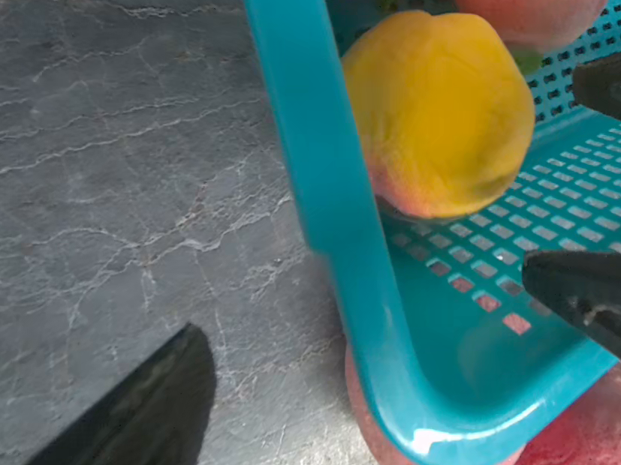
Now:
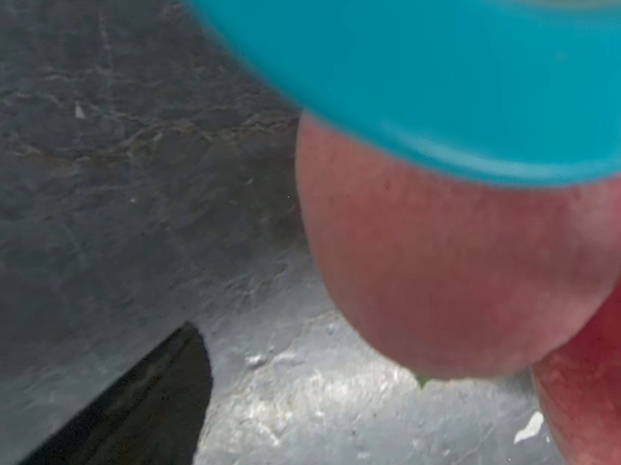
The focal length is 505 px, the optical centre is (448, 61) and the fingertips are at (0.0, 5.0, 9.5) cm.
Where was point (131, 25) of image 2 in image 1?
[234, 313]
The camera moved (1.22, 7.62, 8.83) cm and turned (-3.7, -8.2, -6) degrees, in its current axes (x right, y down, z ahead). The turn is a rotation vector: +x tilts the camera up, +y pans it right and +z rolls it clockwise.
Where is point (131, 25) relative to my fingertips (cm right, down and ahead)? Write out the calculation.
Same point in image 1: (234, 313)
Lens distortion: small, but non-square pixels can throw off triangulation
Depth ≈ 11.6 cm
Right of the camera = (x − centre x) × depth ÷ focal length = (131 − 448) × 11.6 ÷ 505 = -7.3 cm
Down from the camera = (y − centre y) × depth ÷ focal length = (25 − 61) × 11.6 ÷ 505 = -0.8 cm
Offset = (right, down, depth) − fingertips = (-7.3, -0.8, 11.6) − (0.0, 5.0, 9.5) = (-7.3, -5.8, 2.1) cm
Between the fingers? no
